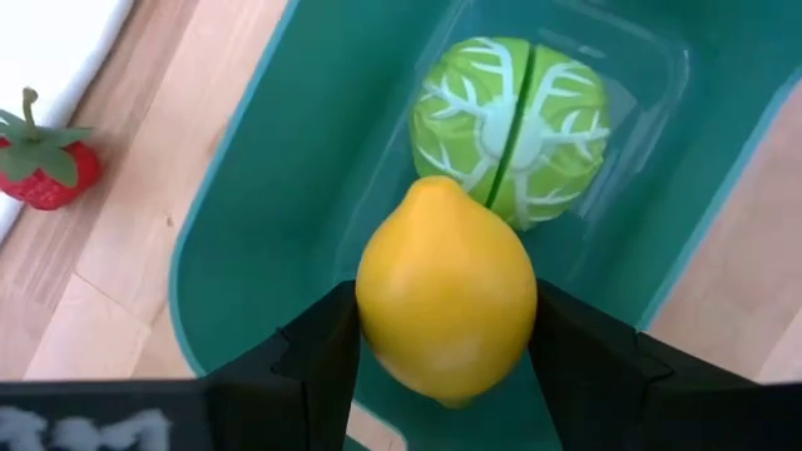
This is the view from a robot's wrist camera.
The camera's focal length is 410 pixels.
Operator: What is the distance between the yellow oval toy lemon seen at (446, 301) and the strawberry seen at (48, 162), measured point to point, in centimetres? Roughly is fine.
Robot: about 16 cm
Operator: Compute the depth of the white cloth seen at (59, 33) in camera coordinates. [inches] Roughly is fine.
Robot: about 7 in
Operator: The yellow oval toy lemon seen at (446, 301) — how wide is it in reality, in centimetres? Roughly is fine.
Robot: about 4 cm
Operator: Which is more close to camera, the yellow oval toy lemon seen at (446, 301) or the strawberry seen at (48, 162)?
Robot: the yellow oval toy lemon
